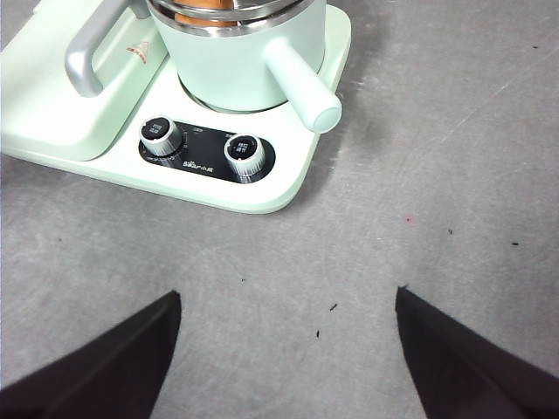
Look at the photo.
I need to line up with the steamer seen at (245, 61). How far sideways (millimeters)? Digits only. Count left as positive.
+33
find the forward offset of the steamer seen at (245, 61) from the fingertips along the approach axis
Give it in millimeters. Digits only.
235
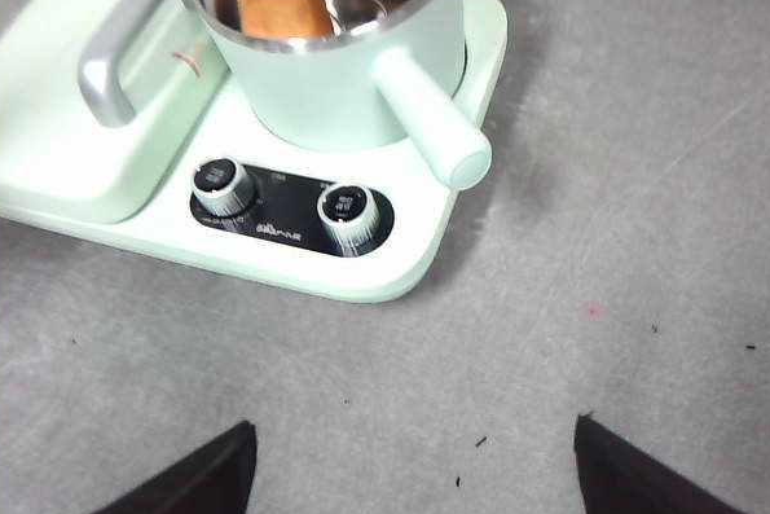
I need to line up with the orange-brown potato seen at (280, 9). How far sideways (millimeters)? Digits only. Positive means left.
+74
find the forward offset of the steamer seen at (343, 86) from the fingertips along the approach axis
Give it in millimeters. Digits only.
238
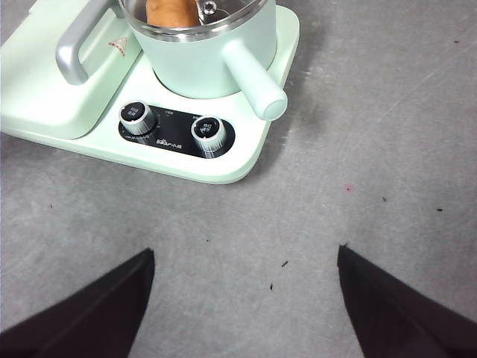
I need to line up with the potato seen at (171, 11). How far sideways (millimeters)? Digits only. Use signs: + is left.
+72
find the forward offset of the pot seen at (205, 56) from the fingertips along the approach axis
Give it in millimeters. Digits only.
236
